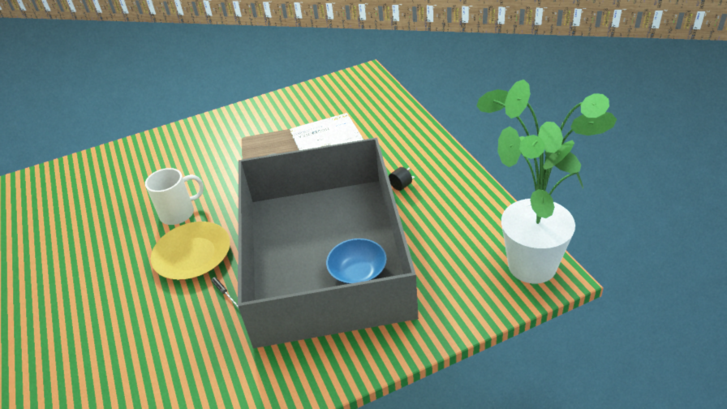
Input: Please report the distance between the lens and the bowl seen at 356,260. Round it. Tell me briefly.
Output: It's 1.2 metres away.
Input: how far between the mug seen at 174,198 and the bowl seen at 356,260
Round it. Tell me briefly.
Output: Estimated: 0.4 metres.
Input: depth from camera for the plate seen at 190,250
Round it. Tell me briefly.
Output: That's 1.3 metres.
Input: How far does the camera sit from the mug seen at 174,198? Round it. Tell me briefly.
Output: I'd estimate 1.3 metres.
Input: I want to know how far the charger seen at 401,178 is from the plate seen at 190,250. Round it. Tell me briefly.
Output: Looks like 0.5 metres.
